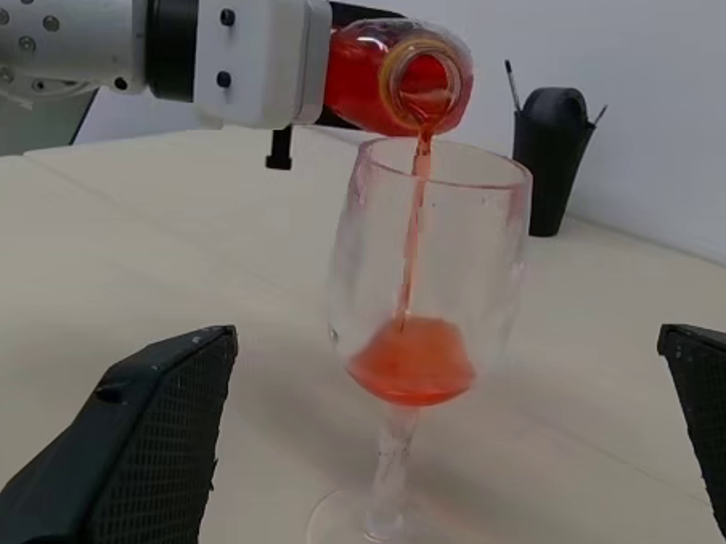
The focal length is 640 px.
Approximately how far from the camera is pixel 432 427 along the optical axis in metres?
0.354

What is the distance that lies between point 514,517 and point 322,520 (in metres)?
0.093

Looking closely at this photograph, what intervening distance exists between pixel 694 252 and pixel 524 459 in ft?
1.395

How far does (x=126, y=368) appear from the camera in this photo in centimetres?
7.9

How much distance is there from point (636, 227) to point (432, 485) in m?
0.472

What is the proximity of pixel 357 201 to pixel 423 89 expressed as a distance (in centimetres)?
4.9

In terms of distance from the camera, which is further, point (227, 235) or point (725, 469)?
point (227, 235)

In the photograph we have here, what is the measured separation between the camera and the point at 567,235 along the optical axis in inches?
25.63

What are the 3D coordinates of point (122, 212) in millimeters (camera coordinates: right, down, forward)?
(-216, -54, 580)

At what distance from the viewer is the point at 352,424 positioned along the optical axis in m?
0.348

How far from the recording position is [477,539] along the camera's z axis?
284 mm

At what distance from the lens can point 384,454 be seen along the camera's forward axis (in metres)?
0.272

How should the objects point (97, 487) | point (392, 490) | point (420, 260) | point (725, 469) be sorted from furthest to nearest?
point (392, 490) → point (420, 260) → point (725, 469) → point (97, 487)

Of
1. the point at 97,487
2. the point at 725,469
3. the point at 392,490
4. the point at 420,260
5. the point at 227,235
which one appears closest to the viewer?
the point at 97,487

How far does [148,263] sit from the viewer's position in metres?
0.494

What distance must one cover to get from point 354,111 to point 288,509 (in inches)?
7.07

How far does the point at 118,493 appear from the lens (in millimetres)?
63

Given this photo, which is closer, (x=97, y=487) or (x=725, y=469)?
(x=97, y=487)

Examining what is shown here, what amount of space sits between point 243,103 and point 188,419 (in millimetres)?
169

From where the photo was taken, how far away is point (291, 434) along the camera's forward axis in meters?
0.335

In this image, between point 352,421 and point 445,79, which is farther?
point 352,421

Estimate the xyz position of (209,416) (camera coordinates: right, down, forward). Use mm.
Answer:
(-22, 21, 92)

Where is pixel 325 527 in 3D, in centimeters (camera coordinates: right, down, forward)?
(-1.7, 11.4, 28.2)
